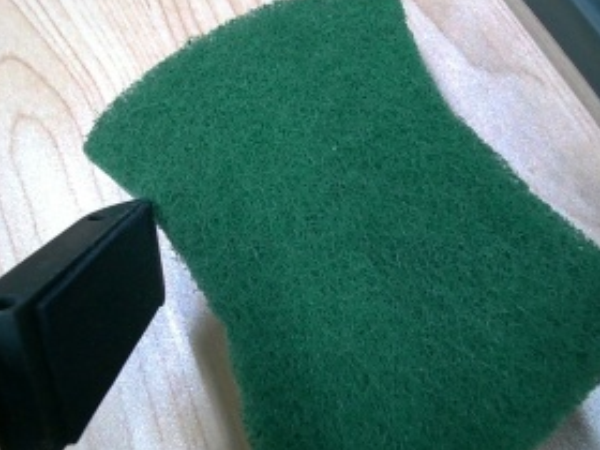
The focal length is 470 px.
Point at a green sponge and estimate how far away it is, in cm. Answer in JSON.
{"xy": [427, 311], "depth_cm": 8.9}
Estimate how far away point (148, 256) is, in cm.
8.7
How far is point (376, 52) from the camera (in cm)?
10.9
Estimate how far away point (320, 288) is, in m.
0.092
